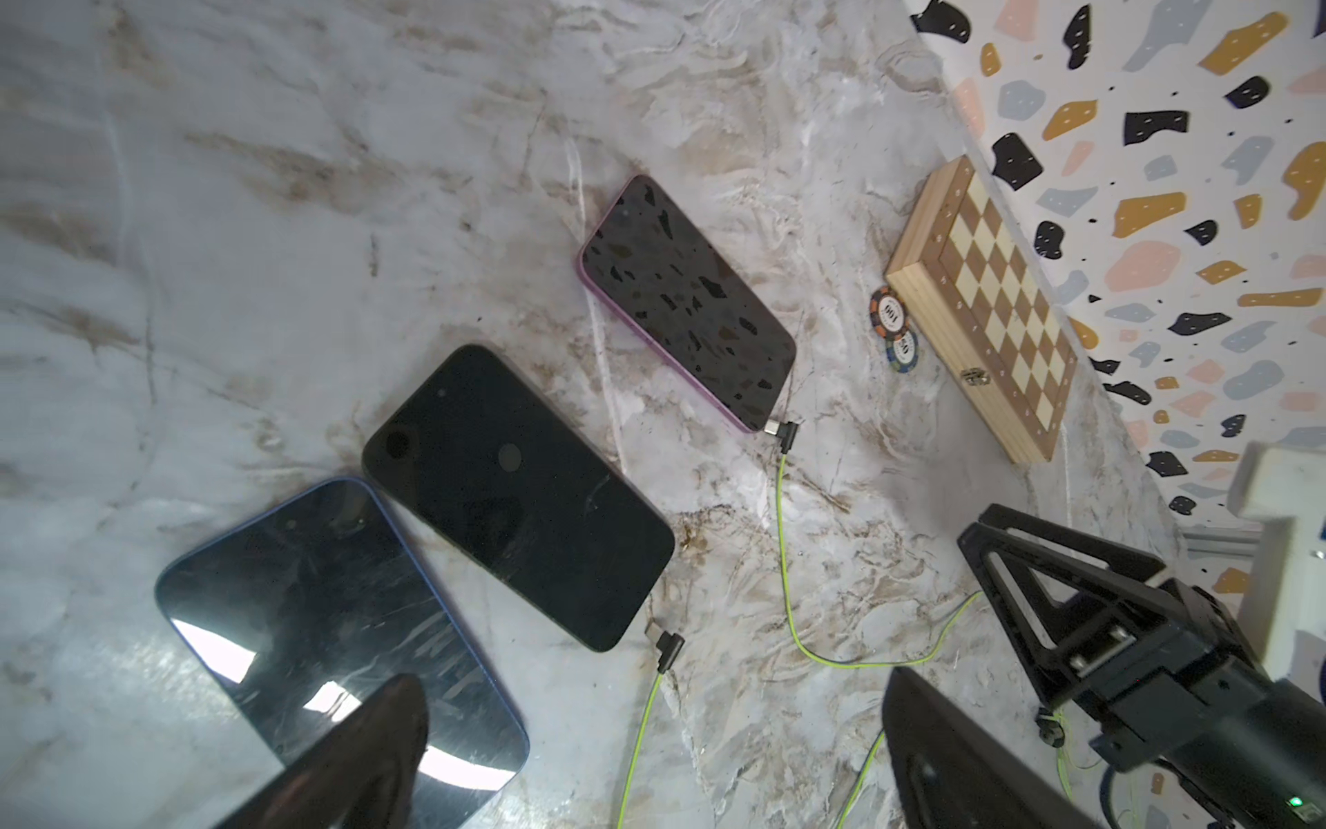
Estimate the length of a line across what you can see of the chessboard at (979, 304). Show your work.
Real span ≈ 24.7 cm
Edge pixels: (917, 203), (1057, 432)
Apparent span = sqrt((1057 - 917)^2 + (432 - 203)^2) = 268 px
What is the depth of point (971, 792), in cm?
7.0
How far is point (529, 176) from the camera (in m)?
0.231
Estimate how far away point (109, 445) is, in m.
0.156
